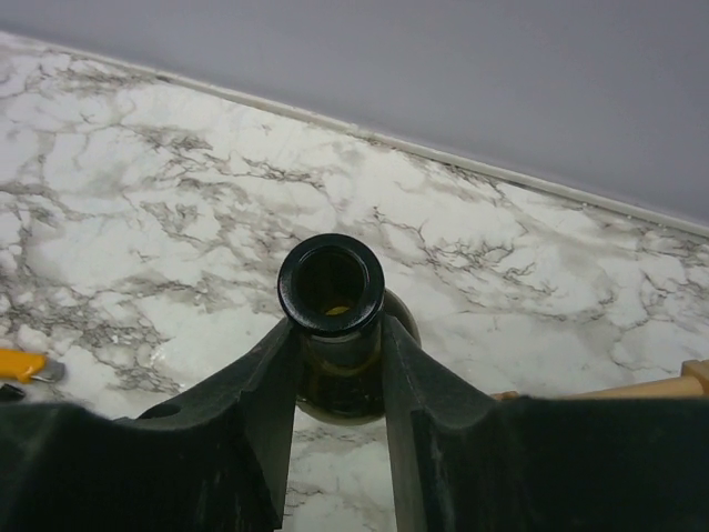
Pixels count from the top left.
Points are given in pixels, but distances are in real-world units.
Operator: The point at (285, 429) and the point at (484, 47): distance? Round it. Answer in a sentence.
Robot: A straight line from the point at (285, 429) to the point at (484, 47) would be 0.37 meters long.
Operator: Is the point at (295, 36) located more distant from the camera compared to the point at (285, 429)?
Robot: yes
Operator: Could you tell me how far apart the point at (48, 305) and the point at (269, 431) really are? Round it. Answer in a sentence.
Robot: The real-world distance between the point at (48, 305) and the point at (269, 431) is approximately 0.45 meters.
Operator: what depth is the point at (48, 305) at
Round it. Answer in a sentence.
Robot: In this image, the depth of the point at (48, 305) is roughly 0.44 meters.
